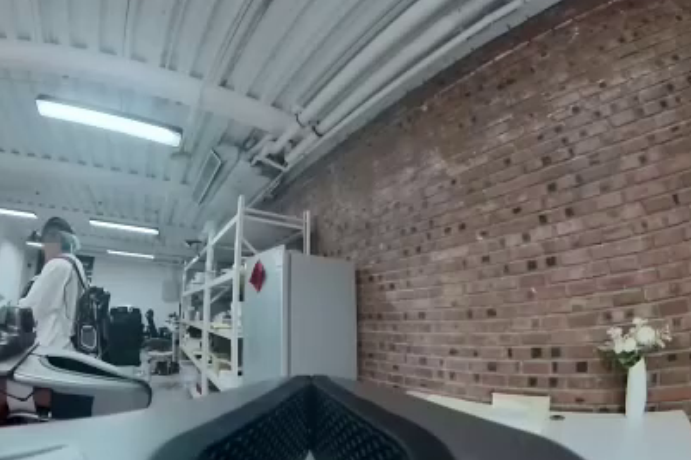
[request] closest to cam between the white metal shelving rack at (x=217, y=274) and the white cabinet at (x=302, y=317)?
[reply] The white cabinet
